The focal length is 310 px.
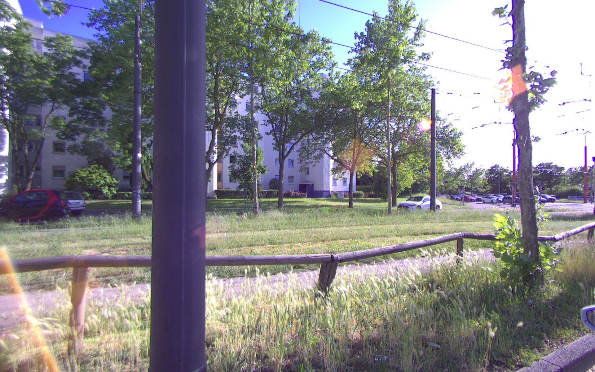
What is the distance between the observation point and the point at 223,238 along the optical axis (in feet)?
27.0

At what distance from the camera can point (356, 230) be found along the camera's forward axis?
33.2ft

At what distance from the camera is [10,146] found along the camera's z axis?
103 feet

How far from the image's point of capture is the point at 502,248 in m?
4.59

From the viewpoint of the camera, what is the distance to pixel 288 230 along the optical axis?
9.20 m

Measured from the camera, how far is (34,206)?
43.5 ft

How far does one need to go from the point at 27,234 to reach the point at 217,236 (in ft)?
18.6

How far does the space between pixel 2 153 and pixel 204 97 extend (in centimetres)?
3932

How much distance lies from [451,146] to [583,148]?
44864 millimetres

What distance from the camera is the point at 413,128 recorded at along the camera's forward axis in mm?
31589

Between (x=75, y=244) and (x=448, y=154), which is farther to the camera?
(x=448, y=154)

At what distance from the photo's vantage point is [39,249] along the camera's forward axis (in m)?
6.49

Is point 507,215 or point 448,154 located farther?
point 448,154

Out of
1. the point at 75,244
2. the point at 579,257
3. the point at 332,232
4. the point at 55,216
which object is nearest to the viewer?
the point at 579,257

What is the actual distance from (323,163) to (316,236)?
43463 millimetres

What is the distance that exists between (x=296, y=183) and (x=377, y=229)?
43.5m

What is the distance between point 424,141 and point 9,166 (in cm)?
4179

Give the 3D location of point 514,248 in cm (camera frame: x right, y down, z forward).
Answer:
(306, 83, 436)

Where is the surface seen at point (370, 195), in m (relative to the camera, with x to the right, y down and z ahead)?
(11.95, 1.18, 51.90)

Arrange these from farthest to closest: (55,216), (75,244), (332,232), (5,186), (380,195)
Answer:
(380,195) > (5,186) > (55,216) > (332,232) > (75,244)

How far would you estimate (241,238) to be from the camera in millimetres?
8257

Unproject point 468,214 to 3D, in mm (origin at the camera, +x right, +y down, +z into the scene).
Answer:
(9791, 1448, 17746)

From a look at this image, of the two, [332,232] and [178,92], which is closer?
[178,92]
